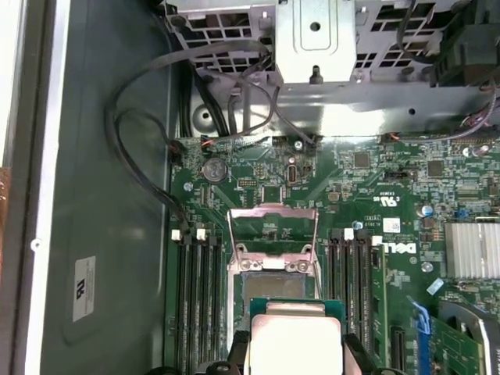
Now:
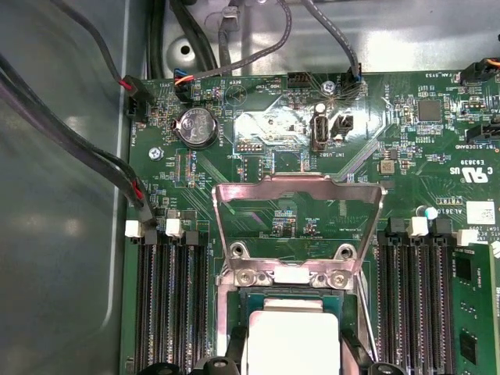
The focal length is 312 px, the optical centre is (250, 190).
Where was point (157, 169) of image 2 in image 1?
[188, 196]
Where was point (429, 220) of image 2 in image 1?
[355, 230]
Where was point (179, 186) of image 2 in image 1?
[203, 207]
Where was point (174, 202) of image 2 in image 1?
[200, 218]
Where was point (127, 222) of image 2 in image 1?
[173, 231]
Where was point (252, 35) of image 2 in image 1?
[250, 106]
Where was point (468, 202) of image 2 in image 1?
[384, 219]
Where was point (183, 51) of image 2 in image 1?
[204, 116]
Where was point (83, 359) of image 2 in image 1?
[147, 313]
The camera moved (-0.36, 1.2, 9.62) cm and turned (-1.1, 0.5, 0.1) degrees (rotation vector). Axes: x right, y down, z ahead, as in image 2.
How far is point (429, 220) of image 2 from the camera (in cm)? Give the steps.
Match in image 1: (355, 230)
Lens distortion: small
Without the rotation = (355, 230) rotated by (1.1, -0.5, -0.1) degrees = (352, 224)
Disparity in x = 352 − 429 = -77 px
Pixels from centre = 352 − 250 = 102 px
Depth = (focal length × move right − pixels from centre × move ahead) ÷ disparity = (312 × (-0.36) − 102 × 9.62) ÷ (-77) = (-112.32 − 981.24) ÷ (-77) = -1093.56 ÷ (-77) = 14.2 cm
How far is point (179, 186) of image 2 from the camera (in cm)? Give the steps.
Match in image 1: (203, 207)
Lens distortion: small
Without the rotation = (203, 207) rotated by (1.1, -0.5, -0.1) degrees = (200, 201)
Disparity in x = 200 − 179 = 21 px
Pixels from centre = 200 − 250 = -50 px
Depth = (focal length × move right − pixels from centre × move ahead) ÷ disparity = (312 × (-0.36) − (-50) × 9.62) ÷ 21 = (-112.32 − (-481)) ÷ 21 = 368.68 ÷ 21 = 17.6 cm
